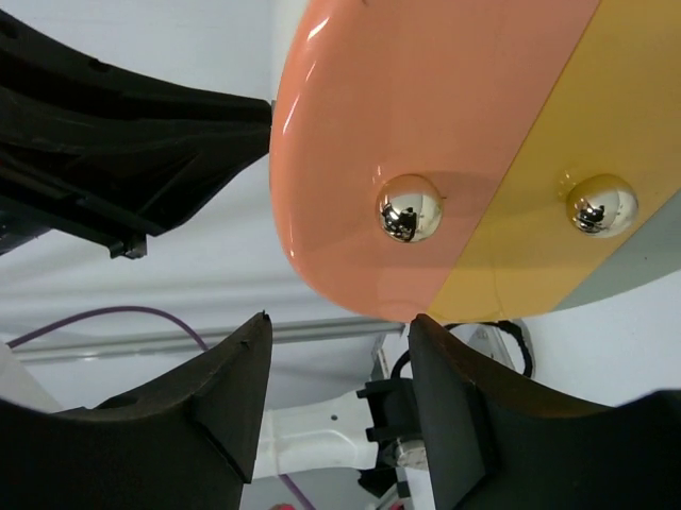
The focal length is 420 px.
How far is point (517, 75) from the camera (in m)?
0.113
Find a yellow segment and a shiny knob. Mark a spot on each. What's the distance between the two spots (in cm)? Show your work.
Yellow segment: pixel (609, 119), depth ≈ 12.8 cm
Shiny knob: pixel (410, 202), depth ≈ 13.7 cm
Gap in the image plane ≈ 6.5 cm
Depth gap = 13.7 - 12.8 = 0.9 cm
Total distance = sqrt(gap in the image plane^2 + depth gap^2) = sqrt(6.5^2 + 0.9^2) = 6.6 cm
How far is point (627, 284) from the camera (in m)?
0.225
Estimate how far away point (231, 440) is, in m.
0.092
